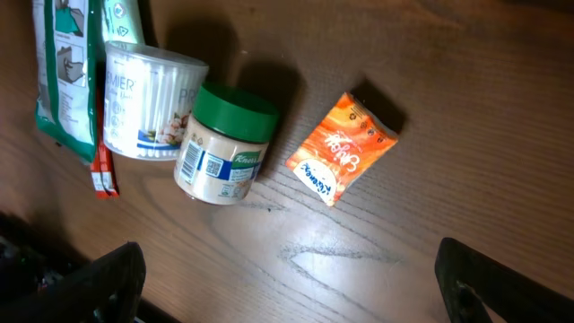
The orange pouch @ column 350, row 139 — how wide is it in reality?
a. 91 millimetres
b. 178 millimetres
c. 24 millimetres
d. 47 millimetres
d. 47 millimetres
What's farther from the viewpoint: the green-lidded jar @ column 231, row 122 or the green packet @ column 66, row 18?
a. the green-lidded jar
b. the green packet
b. the green packet
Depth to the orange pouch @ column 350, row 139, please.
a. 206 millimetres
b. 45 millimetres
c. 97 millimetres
a. 206 millimetres
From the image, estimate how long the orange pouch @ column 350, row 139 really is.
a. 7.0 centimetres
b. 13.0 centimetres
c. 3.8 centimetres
a. 7.0 centimetres
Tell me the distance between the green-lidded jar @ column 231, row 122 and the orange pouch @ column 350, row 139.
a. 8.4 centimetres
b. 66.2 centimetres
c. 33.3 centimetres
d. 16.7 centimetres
a. 8.4 centimetres
